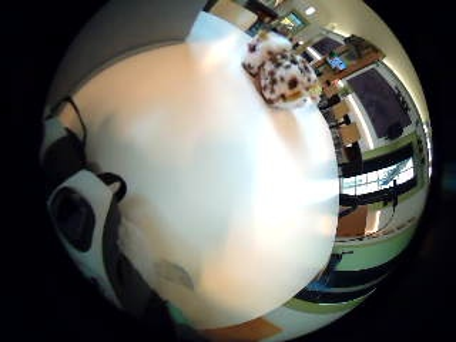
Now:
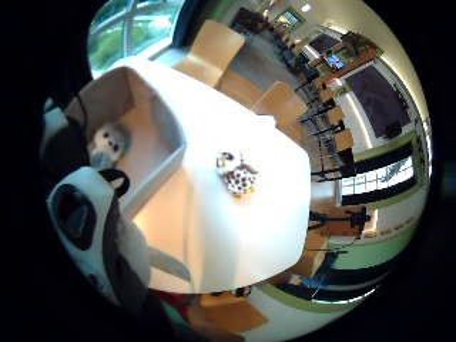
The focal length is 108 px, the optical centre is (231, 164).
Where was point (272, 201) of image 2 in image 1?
[317, 156]
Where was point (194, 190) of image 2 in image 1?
[202, 70]
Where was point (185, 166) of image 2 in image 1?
[194, 46]
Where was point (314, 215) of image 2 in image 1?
[343, 197]
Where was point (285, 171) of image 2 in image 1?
[318, 128]
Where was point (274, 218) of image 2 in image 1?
[321, 184]
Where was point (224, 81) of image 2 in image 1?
hidden
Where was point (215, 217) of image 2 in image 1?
[246, 139]
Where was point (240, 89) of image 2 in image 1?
hidden
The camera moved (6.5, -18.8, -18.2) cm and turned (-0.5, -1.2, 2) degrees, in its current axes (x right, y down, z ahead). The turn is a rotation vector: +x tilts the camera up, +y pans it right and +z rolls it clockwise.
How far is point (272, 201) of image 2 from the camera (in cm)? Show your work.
In image 1: (317, 156)
Lens distortion: too large to triangulate
Depth ≈ 42.1 cm
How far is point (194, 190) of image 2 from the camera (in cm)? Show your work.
In image 1: (202, 70)
Lens distortion: too large to triangulate
Depth ≈ 28.5 cm
